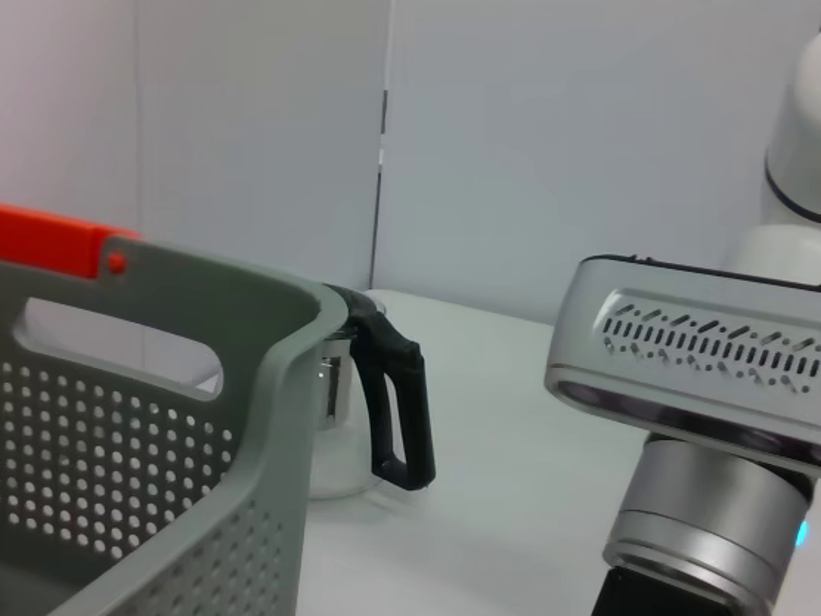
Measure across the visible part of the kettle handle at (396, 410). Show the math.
Physical span: about 11.6 cm
Edges: (372, 303), (415, 489)
Span in the image = sqrt((415 - 372)^2 + (489 - 303)^2) = 191 px
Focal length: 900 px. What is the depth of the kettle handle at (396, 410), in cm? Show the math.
Distance from the camera = focal length * physical span / span in the image = 900 * 11.6 / 191 = 54.7 cm
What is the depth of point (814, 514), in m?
0.61
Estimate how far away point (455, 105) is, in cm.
88.5
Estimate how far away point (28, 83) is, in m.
0.50
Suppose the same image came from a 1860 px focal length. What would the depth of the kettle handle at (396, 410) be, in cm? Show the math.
Distance from the camera = focal length * physical span / span in the image = 1860 * 11.6 / 191 = 113.0 cm
